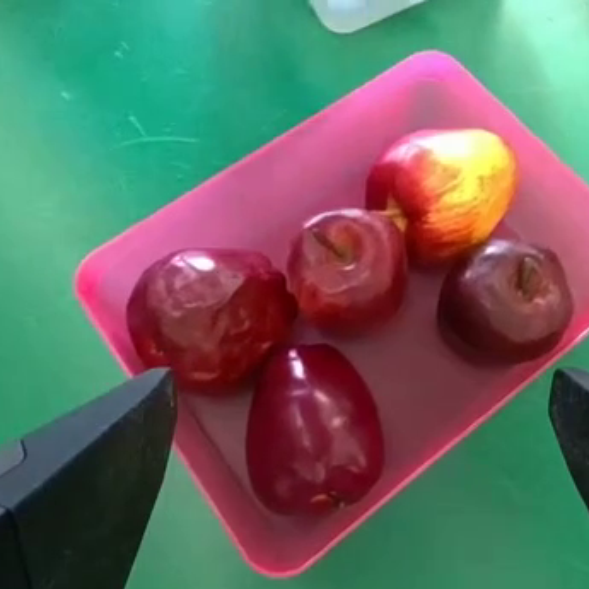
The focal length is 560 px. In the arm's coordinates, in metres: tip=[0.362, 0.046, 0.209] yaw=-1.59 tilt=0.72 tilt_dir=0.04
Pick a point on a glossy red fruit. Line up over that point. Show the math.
Glossy red fruit: pixel (314, 441)
Where the gripper would land: (366, 470)
Gap right in the picture ≈ -0.024 m
Gap up in the picture ≈ 0.013 m
Picture right, in the arm's axes = (cos(yaw), sin(yaw)) = (cos(-1.59), sin(-1.59)) = (-0.019, -1.000)
Picture up, in the arm's axes = (-sin(yaw), cos(yaw)) = (1.000, -0.019)
Move = gap right × picture right + gap up × picture up = -0.024 × (-0.019, -1.000) + 0.013 × (1.000, -0.019) = (0.013, 0.024) m
Goal = tip + move = (0.362, 0.046) + (0.013, 0.024) = (0.375, 0.070) m
Distance to move = √(0.013² + 0.024²) = 0.027 m
Lined up to begin with (within 0.02 m)? 0.027 ≥ 0.02, so no
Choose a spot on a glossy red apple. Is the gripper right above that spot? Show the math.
Glossy red apple: pixel (349, 255)
Where the gripper would land: (366, 470)
Gap right in the picture ≈ -0.007 m
Gap up in the picture ≈ 0.102 m
Picture right, in the arm's axes = (cos(yaw), sin(yaw)) = (cos(-1.59), sin(-1.59)) = (-0.019, -1.000)
Picture up, in the arm's axes = (-sin(yaw), cos(yaw)) = (1.000, -0.019)
Move = gap right × picture right + gap up × picture up = -0.007 × (-0.019, -1.000) + 0.102 × (1.000, -0.019) = (0.102, 0.005) m
Goal = tip + move = (0.362, 0.046) + (0.102, 0.005) = (0.464, 0.051) m
Distance to move = √(0.102² + 0.005²) = 0.102 m
Lined up (within 0.02 m)? 0.102 ≥ 0.02, so no
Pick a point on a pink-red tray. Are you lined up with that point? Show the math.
Pink-red tray: pixel (299, 178)
Where the gripper would land: (366, 470)
Gap right in the picture ≈ -0.037 m
Gap up in the picture ≈ 0.175 m
Picture right, in the arm's axes = (cos(yaw), sin(yaw)) = (cos(-1.59), sin(-1.59)) = (-0.019, -1.000)
Picture up, in the arm's axes = (-sin(yaw), cos(yaw)) = (1.000, -0.019)
Move = gap right × picture right + gap up × picture up = -0.037 × (-0.019, -1.000) + 0.175 × (1.000, -0.019) = (0.176, 0.034) m
Goal = tip + move = (0.362, 0.046) + (0.176, 0.034) = (0.538, 0.080) m
Distance to move = √(0.176² + 0.034²) = 0.179 m
Lined up (within 0.02 m)? 0.179 ≥ 0.02, so no
